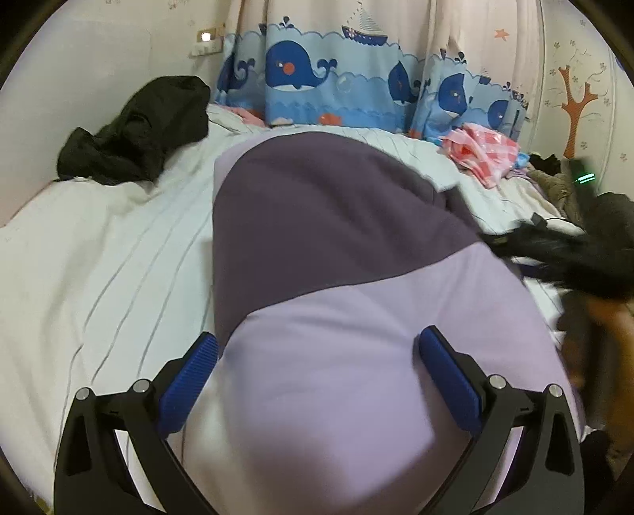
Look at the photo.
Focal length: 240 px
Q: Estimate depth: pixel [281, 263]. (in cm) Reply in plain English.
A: The camera is separated from pixel [281, 263] by 12.9 cm.
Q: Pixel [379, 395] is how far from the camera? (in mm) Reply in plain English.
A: Relative to the camera, pixel [379, 395] sits at a depth of 88 mm.
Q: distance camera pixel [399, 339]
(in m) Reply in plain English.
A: Measured from the camera, pixel [399, 339] is 0.107 m away.
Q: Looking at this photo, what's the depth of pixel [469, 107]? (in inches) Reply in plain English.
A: Pixel [469, 107] is at a depth of 35.1 in.
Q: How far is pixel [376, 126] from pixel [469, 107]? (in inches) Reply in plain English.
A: A straight line from pixel [376, 126] to pixel [469, 107] would be 22.1 in long.
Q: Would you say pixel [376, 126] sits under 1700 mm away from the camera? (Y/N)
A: Y
